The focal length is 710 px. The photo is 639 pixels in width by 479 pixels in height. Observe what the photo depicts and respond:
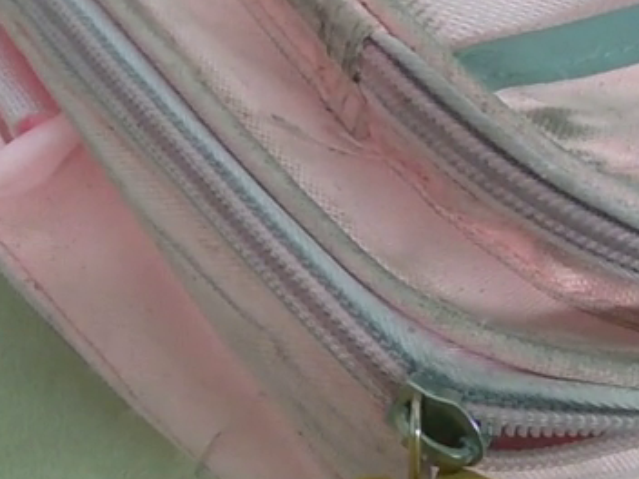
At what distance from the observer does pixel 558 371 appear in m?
0.095

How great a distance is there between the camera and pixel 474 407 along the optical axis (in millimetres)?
92

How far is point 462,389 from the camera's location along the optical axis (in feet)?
0.299

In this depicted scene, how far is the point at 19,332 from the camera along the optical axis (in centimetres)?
20.5

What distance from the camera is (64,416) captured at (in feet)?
0.656

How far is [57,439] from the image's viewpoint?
197 mm

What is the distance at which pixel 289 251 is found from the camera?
10.5 cm

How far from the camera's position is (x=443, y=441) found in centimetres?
9.2

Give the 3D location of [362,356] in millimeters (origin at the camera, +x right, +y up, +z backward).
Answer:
(6, -16, -95)

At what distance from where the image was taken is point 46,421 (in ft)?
0.651
